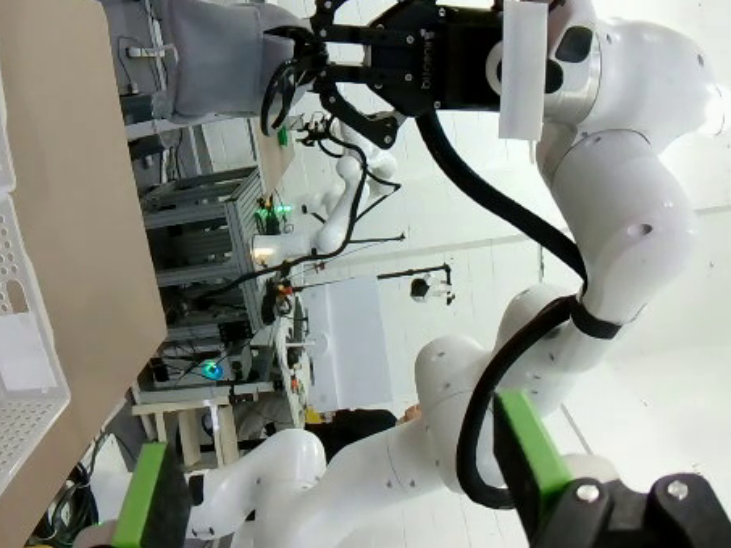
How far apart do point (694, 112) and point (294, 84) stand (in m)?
0.317

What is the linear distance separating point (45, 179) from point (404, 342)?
383.6 centimetres

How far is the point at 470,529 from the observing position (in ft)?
9.449

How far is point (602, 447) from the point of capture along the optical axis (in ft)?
11.551

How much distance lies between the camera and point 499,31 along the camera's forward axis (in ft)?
1.132

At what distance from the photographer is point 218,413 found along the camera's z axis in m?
2.986

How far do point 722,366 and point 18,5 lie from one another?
474.5 cm

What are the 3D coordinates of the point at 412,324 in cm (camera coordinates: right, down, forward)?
(34.8, 37.4, 431.1)

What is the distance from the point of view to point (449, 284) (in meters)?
4.000

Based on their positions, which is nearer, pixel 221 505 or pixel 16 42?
pixel 16 42

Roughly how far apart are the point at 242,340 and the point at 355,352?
625mm

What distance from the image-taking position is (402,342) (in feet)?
14.315

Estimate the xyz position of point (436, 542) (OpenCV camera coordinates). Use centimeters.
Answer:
(39.0, 140.4, 284.6)

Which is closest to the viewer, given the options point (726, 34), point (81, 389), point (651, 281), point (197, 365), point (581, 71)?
point (581, 71)

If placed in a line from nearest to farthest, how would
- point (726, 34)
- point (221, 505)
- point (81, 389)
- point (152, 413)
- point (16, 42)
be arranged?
point (16, 42), point (81, 389), point (221, 505), point (152, 413), point (726, 34)

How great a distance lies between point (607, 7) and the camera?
3623 mm

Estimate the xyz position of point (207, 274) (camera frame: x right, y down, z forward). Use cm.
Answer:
(-71.8, 0.5, 260.5)

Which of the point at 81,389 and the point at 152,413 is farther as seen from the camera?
the point at 152,413

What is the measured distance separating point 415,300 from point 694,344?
2467mm

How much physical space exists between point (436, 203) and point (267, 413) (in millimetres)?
1831

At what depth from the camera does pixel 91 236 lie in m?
0.750

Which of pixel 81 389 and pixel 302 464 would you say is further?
pixel 302 464

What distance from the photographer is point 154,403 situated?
103.65 inches
